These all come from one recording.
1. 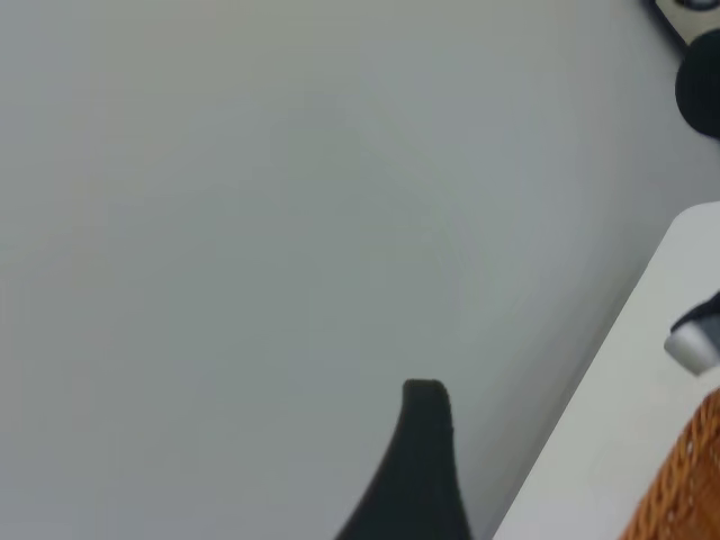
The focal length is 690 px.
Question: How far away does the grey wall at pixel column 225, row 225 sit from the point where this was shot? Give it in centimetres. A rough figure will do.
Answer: 58

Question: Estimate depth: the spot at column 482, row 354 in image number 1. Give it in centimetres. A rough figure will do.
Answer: 76

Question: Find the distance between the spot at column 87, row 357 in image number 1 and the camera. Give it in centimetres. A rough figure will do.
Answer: 52

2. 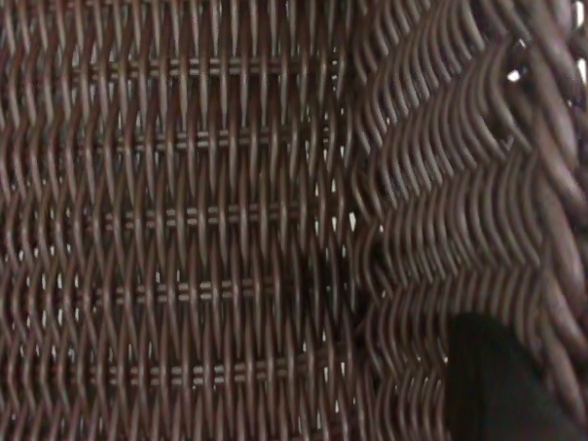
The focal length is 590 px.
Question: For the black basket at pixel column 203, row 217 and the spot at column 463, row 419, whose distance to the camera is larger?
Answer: black basket at pixel column 203, row 217

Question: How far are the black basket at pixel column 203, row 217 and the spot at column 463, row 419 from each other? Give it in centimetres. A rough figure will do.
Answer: 11

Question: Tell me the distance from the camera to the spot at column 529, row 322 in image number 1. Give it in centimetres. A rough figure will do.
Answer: 80

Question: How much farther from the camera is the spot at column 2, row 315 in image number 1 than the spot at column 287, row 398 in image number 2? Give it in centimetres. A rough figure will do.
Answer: 32

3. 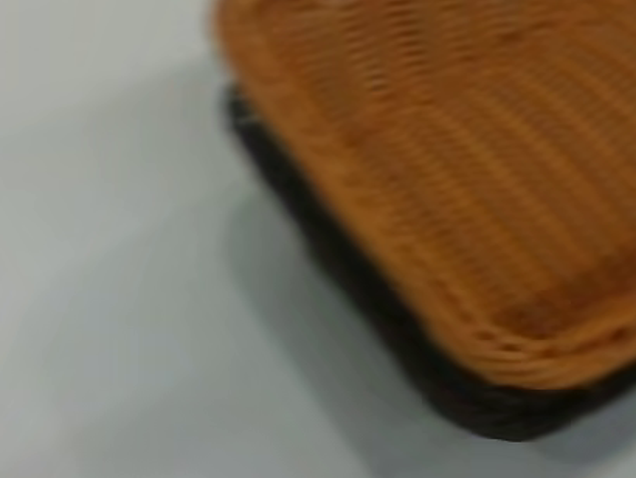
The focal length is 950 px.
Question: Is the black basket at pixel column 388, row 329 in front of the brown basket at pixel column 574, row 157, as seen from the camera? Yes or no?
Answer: yes

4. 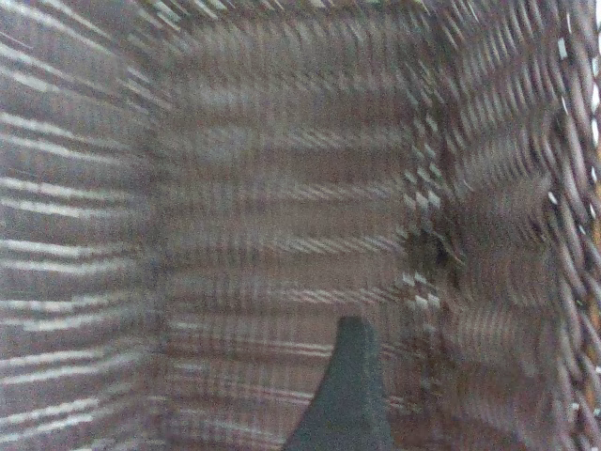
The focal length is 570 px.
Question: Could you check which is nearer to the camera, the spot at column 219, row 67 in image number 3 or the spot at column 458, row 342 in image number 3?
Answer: spot at column 458, row 342 in image number 3

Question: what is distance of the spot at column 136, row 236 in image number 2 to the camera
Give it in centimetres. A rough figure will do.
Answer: 18

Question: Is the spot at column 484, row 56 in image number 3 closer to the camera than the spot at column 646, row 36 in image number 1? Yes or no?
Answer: yes

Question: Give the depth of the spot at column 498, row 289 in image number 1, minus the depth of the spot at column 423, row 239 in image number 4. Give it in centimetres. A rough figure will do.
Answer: 51

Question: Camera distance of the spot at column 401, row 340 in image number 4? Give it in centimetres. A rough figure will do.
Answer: 27

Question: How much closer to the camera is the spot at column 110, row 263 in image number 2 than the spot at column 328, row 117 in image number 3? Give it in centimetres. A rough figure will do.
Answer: 29

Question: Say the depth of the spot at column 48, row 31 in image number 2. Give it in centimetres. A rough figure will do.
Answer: 20

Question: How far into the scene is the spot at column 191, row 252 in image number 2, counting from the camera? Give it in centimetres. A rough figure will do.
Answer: 18

